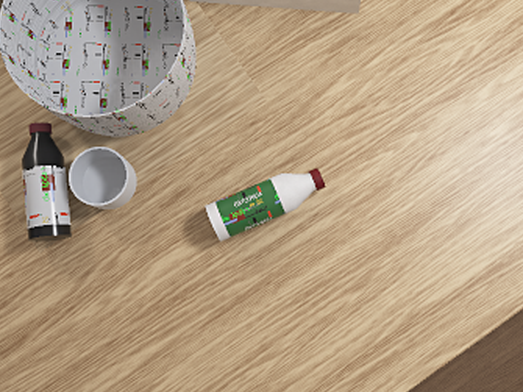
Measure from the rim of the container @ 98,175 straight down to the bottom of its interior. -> 0.049 meters.
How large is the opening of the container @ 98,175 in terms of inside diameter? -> 0.077 meters.
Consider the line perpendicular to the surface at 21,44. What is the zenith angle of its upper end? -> 88°.
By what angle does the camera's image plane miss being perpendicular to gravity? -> 9°.
